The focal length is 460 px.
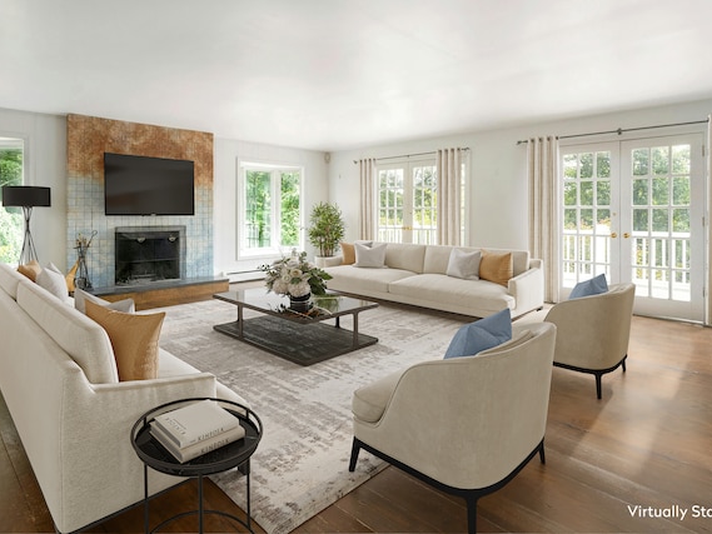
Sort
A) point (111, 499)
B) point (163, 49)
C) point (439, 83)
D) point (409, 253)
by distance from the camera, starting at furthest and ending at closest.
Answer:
point (409, 253) → point (439, 83) → point (163, 49) → point (111, 499)

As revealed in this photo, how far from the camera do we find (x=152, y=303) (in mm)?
6132

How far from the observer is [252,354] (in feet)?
12.8

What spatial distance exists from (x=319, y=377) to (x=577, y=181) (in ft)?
14.8

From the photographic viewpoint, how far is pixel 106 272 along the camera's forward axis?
6.37m

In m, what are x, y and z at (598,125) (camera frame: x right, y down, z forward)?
(3.06, -1.78, 5.71)

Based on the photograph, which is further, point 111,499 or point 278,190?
point 278,190

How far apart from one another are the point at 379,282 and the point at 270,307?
6.86 feet

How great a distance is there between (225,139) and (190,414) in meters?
6.68

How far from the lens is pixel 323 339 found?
4213mm

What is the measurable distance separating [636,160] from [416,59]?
342cm

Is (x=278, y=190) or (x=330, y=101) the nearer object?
(x=330, y=101)

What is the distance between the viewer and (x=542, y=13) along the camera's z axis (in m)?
2.84

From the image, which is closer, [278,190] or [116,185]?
[116,185]

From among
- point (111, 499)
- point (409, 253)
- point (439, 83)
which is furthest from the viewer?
point (409, 253)

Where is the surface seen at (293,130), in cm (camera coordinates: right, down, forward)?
(-94, -206, 688)

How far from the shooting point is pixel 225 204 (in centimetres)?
774

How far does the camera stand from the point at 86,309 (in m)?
2.25

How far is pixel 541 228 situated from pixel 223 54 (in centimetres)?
458

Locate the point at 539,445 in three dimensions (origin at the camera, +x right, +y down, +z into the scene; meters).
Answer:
(0.86, 0.84, 2.13)

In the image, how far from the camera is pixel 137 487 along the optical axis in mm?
1769

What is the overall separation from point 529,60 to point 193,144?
511cm

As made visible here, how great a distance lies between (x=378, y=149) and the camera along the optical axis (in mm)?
8317
